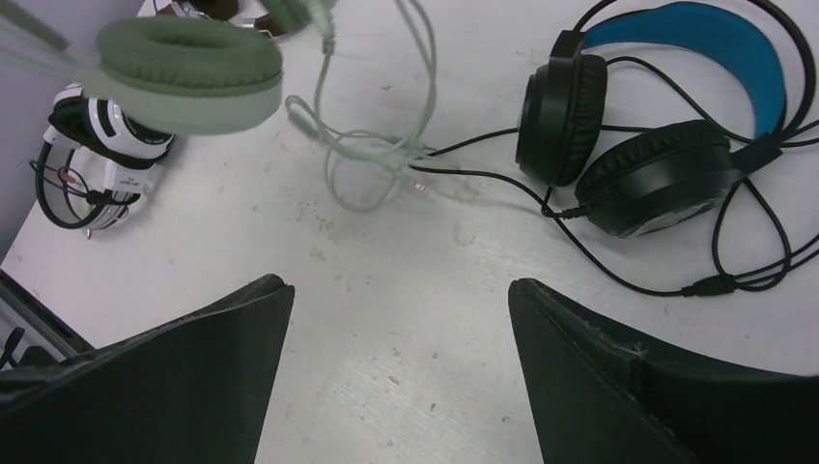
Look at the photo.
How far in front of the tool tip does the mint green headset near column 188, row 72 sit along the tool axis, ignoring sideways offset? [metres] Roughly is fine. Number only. 0.13
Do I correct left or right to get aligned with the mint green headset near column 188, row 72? left
